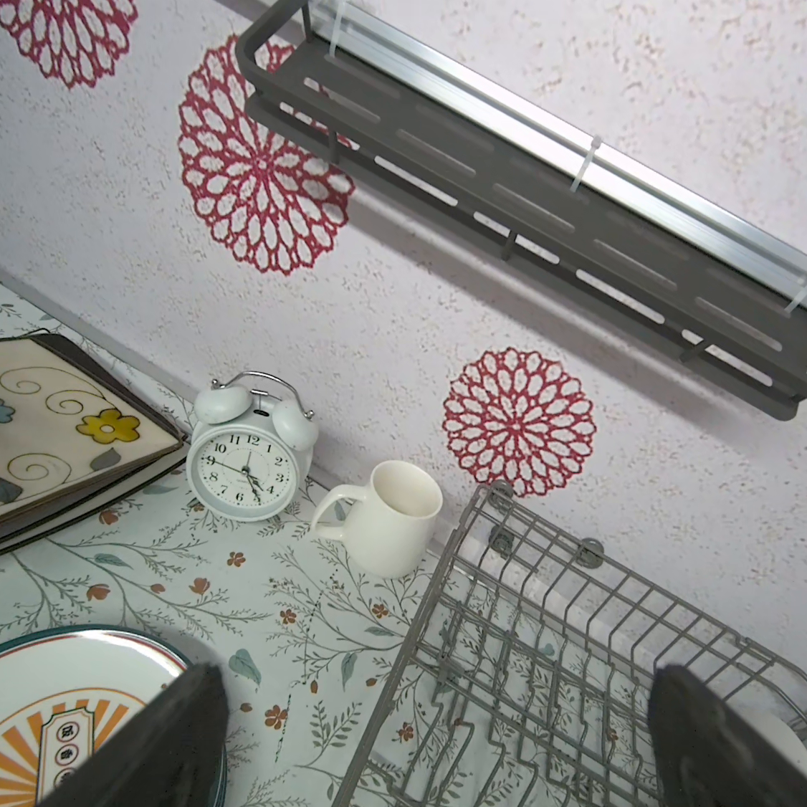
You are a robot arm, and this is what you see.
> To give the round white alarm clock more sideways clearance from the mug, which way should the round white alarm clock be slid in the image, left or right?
Left.
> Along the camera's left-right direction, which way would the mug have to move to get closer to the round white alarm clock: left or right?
Left.
